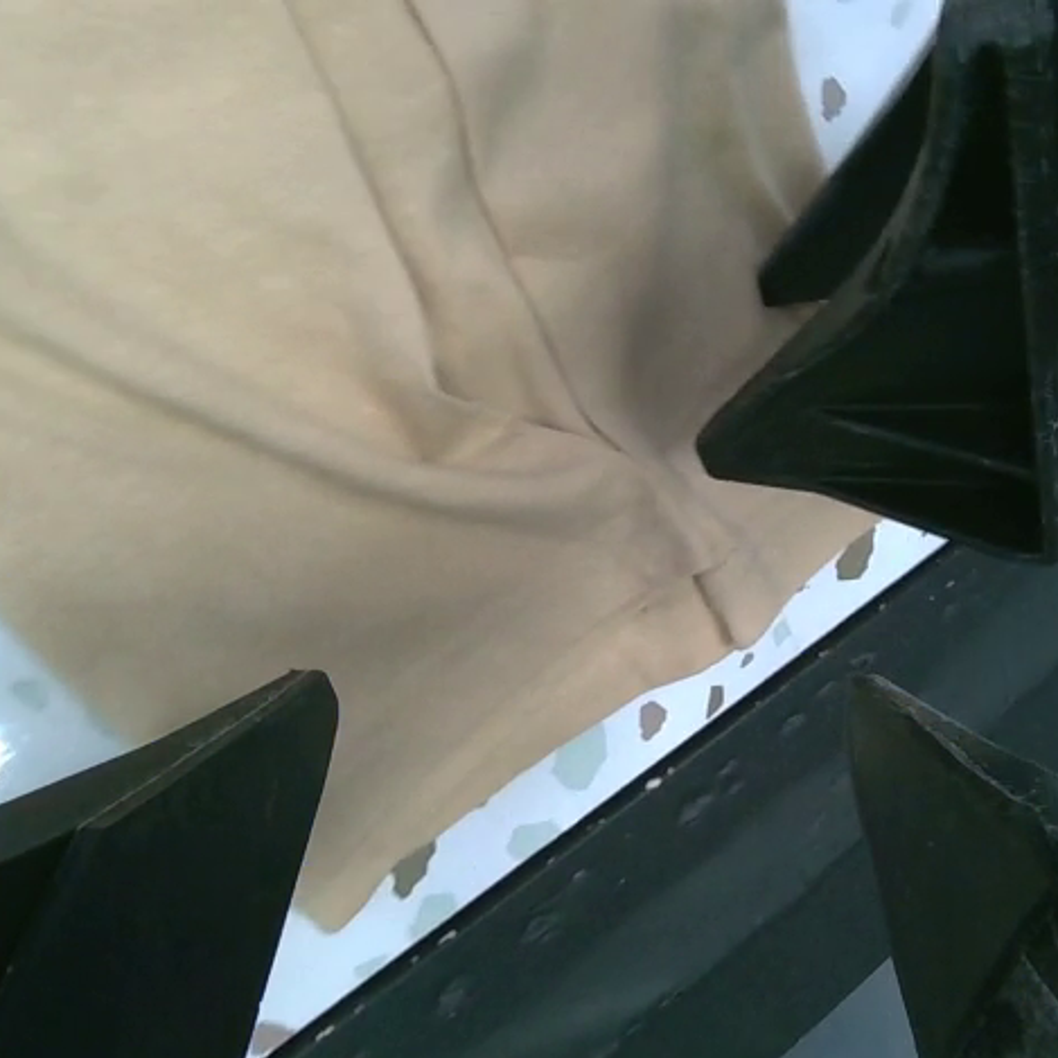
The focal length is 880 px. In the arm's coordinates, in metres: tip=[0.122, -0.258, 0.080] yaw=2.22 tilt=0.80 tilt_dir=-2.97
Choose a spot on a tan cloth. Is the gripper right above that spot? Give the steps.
Tan cloth: at (328, 321)
Spot straight below the gripper: (472, 612)
Gap right in the image ~ -0.030 m
Gap up in the image ~ 0.065 m
Image right, in the arm's axes = (cos(yaw), sin(yaw)) = (cos(2.22), sin(2.22)) = (-0.605, 0.797)
Image up, in the arm's axes = (-sin(yaw), cos(yaw)) = (-0.797, -0.605)
Move = gap right * image right + gap up * image up = -0.030 * (-0.605, 0.797) + 0.065 * (-0.797, -0.605) = (-0.034, -0.063) m
New position = tip + move = (0.122, -0.258) + (-0.034, -0.063) = (0.088, -0.321) m
Length of the move = sqrt((-0.034)**2 + (-0.063)**2) = 0.072 m
Lined up (within 0.02 m)? 0.072 >= 0.02, so no
